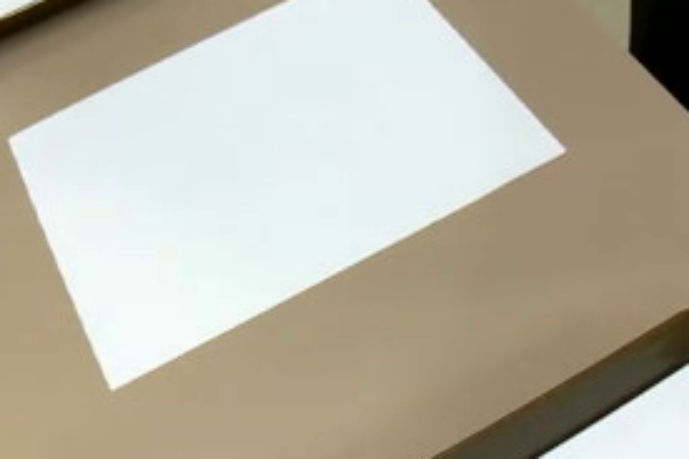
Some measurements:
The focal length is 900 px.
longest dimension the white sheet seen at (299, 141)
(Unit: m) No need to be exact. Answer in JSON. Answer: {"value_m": 0.29}
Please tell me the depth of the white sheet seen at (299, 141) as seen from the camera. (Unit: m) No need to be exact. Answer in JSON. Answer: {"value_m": 0.55}
